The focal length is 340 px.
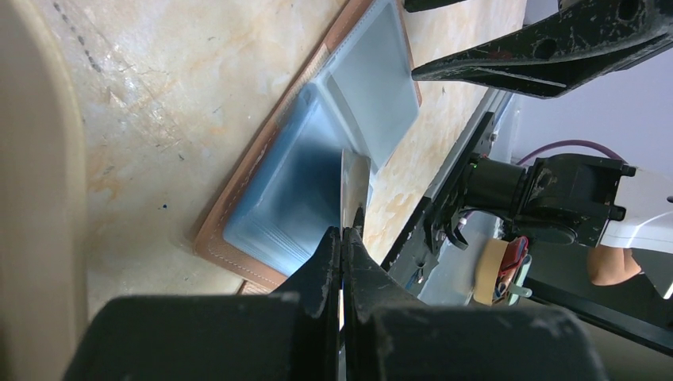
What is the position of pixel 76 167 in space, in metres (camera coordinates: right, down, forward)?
(-0.067, -0.006, 0.086)

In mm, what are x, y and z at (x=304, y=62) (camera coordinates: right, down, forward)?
(-16, -54, 145)

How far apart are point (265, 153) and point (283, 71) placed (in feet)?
0.11

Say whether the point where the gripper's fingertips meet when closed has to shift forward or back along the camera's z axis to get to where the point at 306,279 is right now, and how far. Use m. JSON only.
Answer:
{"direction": "back", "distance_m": 0.061}

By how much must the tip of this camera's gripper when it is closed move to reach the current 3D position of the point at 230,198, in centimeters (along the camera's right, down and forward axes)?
(-4.2, -1.7, -2.2)

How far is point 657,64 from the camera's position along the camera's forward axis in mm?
489

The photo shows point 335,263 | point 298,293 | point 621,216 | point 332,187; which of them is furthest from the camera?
point 621,216

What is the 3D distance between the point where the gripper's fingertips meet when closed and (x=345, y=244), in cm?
2.9

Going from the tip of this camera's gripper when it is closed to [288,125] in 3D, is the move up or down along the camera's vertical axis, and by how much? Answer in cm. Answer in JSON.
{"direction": "up", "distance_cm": 4.5}

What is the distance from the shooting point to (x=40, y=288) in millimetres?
85

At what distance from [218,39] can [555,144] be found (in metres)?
0.72

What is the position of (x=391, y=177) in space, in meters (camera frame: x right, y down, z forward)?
(0.037, -0.010, 0.256)

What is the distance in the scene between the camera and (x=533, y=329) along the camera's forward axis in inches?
1.26

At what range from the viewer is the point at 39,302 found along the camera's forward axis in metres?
0.09

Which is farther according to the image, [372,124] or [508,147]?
[508,147]

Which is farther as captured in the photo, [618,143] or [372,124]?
[618,143]

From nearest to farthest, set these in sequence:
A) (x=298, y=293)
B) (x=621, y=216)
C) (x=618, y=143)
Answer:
1. (x=298, y=293)
2. (x=621, y=216)
3. (x=618, y=143)

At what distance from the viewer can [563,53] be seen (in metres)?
0.13

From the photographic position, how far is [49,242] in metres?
0.08

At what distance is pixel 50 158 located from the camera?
3.19 inches

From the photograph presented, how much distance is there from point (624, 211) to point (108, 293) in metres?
0.38

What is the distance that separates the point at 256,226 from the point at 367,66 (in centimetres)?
9.5

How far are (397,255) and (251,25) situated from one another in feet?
0.80

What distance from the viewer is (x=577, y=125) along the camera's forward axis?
0.62m

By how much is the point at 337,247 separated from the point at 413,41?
163 millimetres

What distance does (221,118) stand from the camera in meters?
0.12

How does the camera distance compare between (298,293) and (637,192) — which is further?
(637,192)
